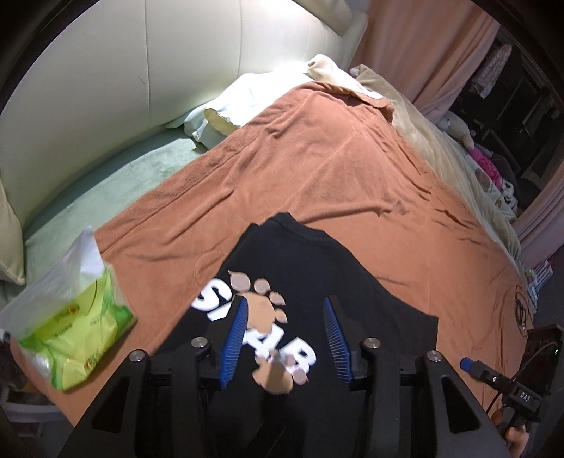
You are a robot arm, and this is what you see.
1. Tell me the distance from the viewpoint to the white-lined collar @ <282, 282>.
I can't find the white-lined collar in this picture.
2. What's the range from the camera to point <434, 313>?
32.1 cm
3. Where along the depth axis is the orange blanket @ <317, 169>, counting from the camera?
34.9 cm
